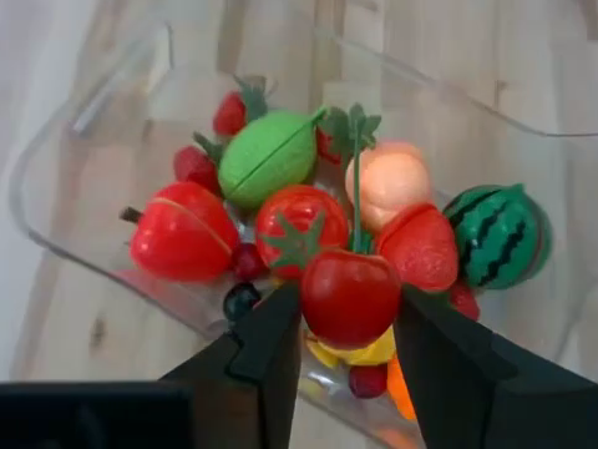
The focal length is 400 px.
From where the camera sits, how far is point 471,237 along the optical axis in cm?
21.2

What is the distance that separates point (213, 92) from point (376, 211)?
6.26 inches

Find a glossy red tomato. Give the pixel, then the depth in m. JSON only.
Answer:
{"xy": [350, 297], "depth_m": 0.092}

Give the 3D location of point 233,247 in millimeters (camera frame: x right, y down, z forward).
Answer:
(-38, 14, 240)

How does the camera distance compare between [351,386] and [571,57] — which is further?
[571,57]

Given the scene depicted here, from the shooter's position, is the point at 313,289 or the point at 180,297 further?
the point at 180,297

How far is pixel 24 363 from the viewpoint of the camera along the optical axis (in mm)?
250

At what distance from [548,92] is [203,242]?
0.282 metres

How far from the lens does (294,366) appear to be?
0.282ft

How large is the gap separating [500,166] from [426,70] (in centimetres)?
9.4

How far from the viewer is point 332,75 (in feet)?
1.017

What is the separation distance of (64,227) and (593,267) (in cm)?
36.0

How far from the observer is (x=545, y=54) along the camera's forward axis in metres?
0.315

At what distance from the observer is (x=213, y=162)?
256 mm

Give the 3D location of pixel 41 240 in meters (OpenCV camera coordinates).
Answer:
(-0.172, 0.011, 0.273)

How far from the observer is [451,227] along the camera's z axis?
0.220 meters

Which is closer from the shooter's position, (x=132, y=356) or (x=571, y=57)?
(x=132, y=356)

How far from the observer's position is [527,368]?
0.198 feet
